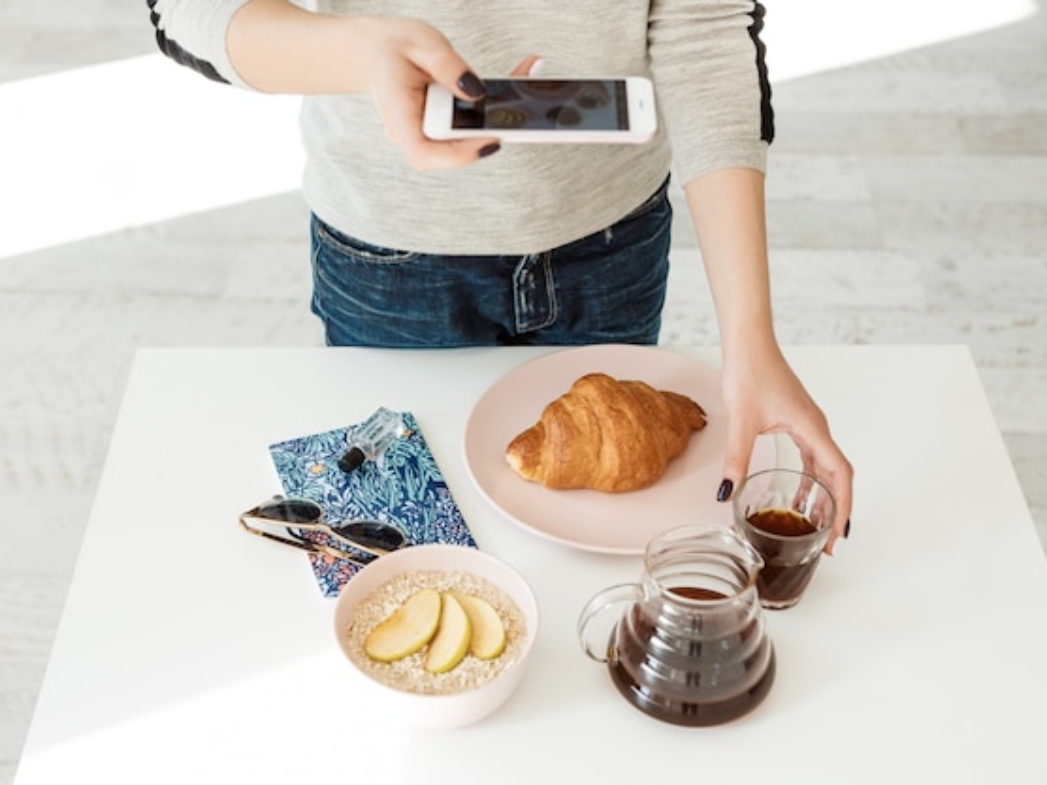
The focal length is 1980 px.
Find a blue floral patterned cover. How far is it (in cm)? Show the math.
Position in the image: (371, 492)
Edges: (275, 469), (462, 516)
Size in the image = √((462 − 275)² + (516 − 469)²) = 193 px
Physical size ≈ 14.9 cm
Distance from the camera = focal length × physical size / size in the image = 1980 × 14.9 / 193 = 152.9 cm
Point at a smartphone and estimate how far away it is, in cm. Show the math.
Position in the image: (547, 112)
Edges: (424, 113), (656, 110)
Size in the image = √((656 − 424)² + (113 − 110)²) = 232 px
Physical size ≈ 16.1 cm
Distance from the camera = focal length × physical size / size in the image = 1980 × 16.1 / 232 = 137.4 cm
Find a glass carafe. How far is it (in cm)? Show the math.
Position in the image: (686, 629)
Edges: (676, 723), (695, 528)
Size in the image = √((695 − 676)² + (723 − 528)²) = 196 px
Physical size ≈ 13.4 cm
Distance from the camera = focal length × physical size / size in the image = 1980 × 13.4 / 196 = 135.4 cm
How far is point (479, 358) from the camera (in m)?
1.673
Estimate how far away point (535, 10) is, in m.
1.587
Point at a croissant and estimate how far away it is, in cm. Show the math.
Position in the image: (605, 435)
Edges: (505, 458), (705, 415)
Size in the image = √((705 − 505)² + (458 − 415)²) = 205 px
Physical size ≈ 15.5 cm
Distance from the camera = focal length × physical size / size in the image = 1980 × 15.5 / 205 = 149.7 cm
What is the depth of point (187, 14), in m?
1.494
